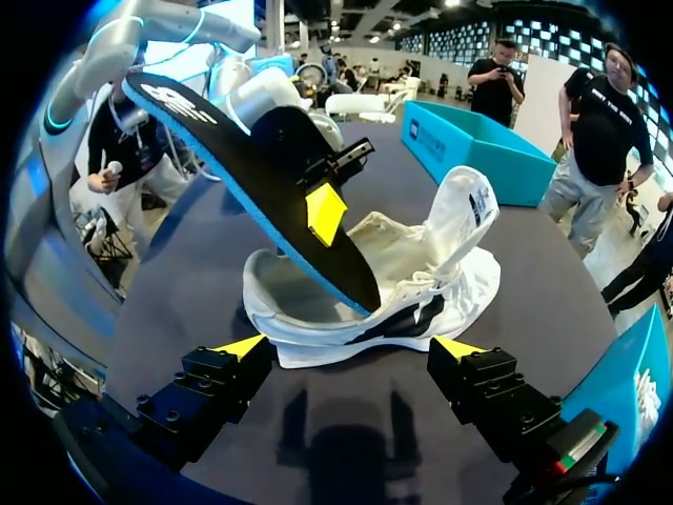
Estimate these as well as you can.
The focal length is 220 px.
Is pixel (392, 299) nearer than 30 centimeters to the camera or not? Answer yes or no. yes
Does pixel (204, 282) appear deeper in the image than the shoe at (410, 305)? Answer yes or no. yes
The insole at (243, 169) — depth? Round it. 9 centimeters
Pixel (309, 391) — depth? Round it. 19 centimeters
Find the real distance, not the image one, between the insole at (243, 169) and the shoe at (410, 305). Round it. 16 centimeters
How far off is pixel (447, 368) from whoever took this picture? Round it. 9 centimeters
